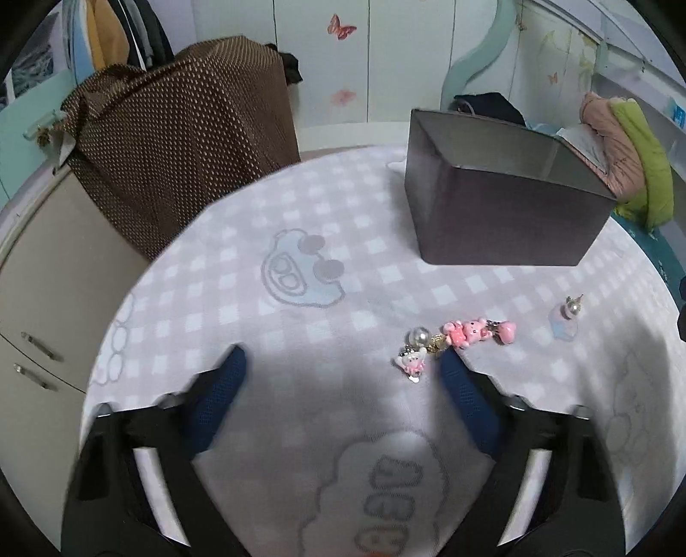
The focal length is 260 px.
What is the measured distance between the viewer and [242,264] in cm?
16.3

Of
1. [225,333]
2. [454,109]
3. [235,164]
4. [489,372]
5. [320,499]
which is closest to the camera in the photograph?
[320,499]

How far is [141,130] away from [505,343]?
66.0 centimetres

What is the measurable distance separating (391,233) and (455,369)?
102mm

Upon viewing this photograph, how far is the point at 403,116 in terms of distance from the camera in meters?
1.110

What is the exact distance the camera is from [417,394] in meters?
0.109

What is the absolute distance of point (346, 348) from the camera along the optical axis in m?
0.126

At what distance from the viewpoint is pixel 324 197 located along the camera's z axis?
201mm

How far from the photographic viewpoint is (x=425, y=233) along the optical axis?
14.8 centimetres

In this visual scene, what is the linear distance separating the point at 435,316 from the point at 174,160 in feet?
1.846

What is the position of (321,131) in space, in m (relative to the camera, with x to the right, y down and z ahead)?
(-0.099, -0.648, 1.053)

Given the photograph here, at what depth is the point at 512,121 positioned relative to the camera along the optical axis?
848mm

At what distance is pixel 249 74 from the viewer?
1.459 feet

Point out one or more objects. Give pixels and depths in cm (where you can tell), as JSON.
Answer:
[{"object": "grey box", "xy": [506, 202], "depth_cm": 11.3}, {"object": "pearl earring", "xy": [573, 305]}]

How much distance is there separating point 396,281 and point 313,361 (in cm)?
6.6

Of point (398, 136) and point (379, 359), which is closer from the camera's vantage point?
point (379, 359)

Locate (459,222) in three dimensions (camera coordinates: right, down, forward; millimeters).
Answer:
(61, -28, 128)

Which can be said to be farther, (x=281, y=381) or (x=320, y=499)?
(x=281, y=381)
